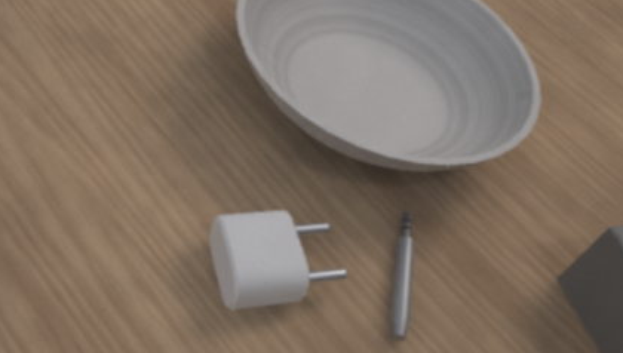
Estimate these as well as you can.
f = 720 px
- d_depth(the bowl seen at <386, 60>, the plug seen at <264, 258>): 10.8 cm.
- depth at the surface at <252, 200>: 26.9 cm.
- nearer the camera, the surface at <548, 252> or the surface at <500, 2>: The surface at <548, 252>.
